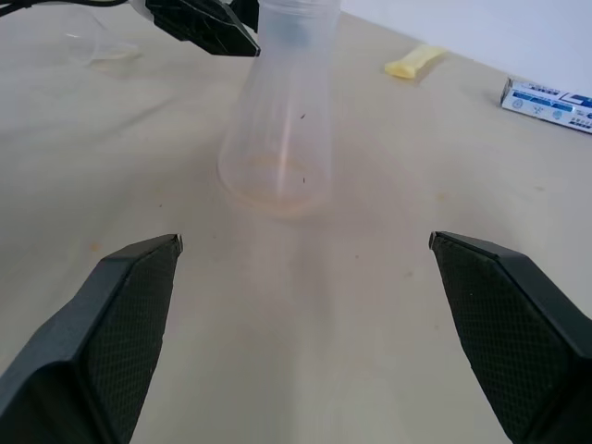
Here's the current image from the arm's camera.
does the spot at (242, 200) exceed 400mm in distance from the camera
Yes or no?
no
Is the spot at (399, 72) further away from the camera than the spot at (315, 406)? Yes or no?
yes
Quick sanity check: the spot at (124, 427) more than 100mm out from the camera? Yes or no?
no
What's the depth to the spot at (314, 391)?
approximately 177mm
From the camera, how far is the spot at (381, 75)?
approximately 560mm
